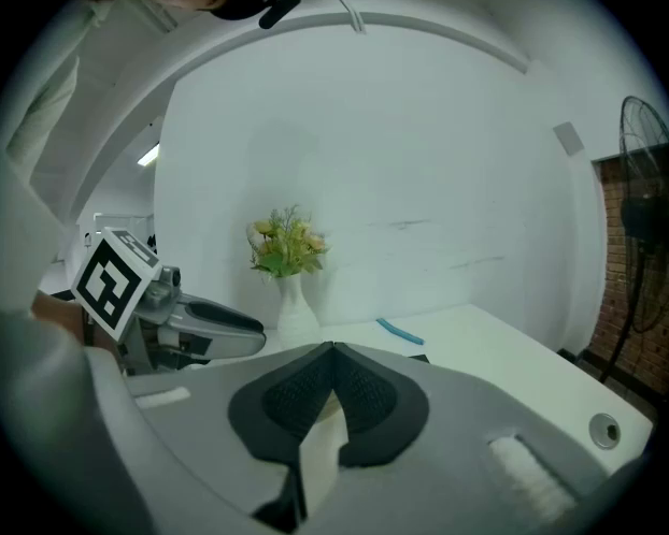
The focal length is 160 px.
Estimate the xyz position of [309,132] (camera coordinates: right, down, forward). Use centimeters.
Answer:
(-7.6, -40.7, 40.5)

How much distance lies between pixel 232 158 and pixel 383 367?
0.648m

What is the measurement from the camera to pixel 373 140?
40.1cm

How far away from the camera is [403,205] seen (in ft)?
1.395

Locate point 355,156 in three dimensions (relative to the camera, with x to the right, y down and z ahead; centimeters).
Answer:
(6.0, -31.9, 41.2)

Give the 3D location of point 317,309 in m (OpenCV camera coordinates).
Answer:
(-0.050, 0.128, 0.477)

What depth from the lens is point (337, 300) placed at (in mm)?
471

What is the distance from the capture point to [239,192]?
1.446ft

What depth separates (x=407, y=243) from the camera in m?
0.440

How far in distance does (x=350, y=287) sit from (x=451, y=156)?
1.739 feet

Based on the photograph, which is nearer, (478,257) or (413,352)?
(413,352)

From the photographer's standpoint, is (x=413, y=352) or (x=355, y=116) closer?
(x=413, y=352)

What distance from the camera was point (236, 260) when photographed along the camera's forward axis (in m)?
0.472

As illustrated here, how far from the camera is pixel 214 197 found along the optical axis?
0.445 metres

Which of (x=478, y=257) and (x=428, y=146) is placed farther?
(x=478, y=257)

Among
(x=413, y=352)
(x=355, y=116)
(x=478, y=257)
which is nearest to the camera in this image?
(x=413, y=352)

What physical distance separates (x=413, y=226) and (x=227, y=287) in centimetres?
61.5

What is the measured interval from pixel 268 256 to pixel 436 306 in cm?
49.9

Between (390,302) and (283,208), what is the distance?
41.8 cm

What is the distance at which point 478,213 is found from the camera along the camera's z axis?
16.25 inches

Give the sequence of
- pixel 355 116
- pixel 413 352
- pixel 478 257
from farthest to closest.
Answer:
pixel 478 257 → pixel 355 116 → pixel 413 352

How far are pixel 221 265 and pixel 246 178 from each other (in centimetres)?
29.4

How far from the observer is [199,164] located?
43.0 centimetres
